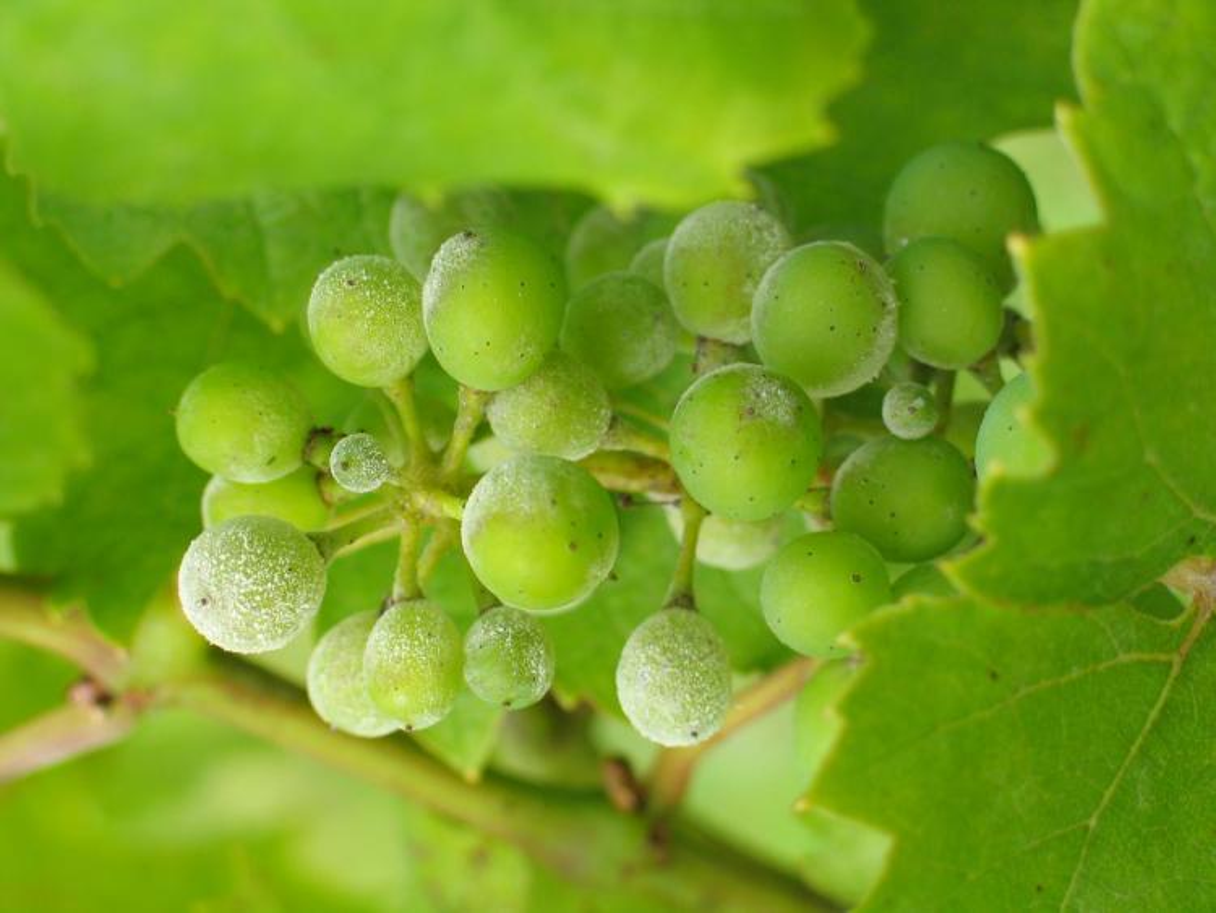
Q1. Where along the depth axis is the spot at pixel [20, 458], counting from the camera, in cm? Just the number.
A1. 15.3

Q2. Where along the depth axis is the green grape at pixel [962, 203], counting from the camera, in cm? Just the number.
A2. 16.8

Q3. Where along the depth axis is the spot at pixel [488, 522], counting from the camera, in cm? Just the number.
A3. 14.9

Q4. Where along the depth axis is the spot at pixel [1166, 702], counting from the camera, in cm? Just the number.
A4. 16.0

Q5. Where along the depth axis is the spot at pixel [271, 242], counting from the camera, in cm? Just the number.
A5. 18.8

